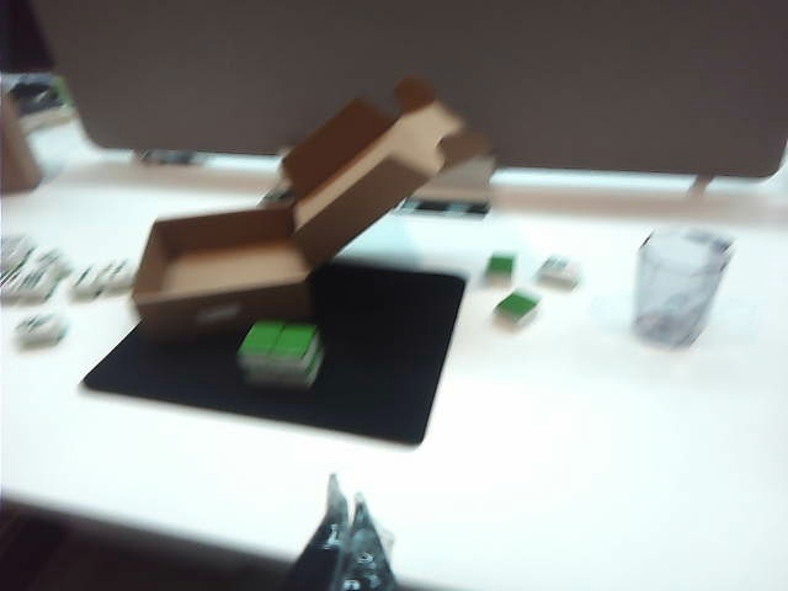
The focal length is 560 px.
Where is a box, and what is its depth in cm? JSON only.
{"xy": [219, 271], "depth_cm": 74.5}
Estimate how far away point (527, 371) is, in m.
0.57
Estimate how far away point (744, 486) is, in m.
0.45
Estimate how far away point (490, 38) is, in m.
0.81
